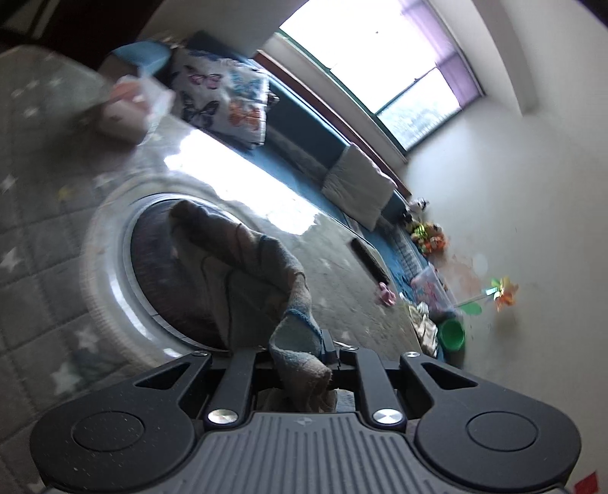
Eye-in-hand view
- direct distance the surface at <388, 93>–the surface at <409, 346>: 275 cm
- camera-to-surface at <519, 368> distance: 145 cm
- distant one of the surface at <318, 189>, the surface at <431, 138>: the surface at <431, 138>
- distance from camera to the surface at <409, 346>: 67 cm
- the surface at <366, 111> depth (from camera): 257 cm
- the surface at <431, 138> to the surface at <519, 368> dist: 257 cm
- the surface at <388, 93> distance to camera: 245 cm
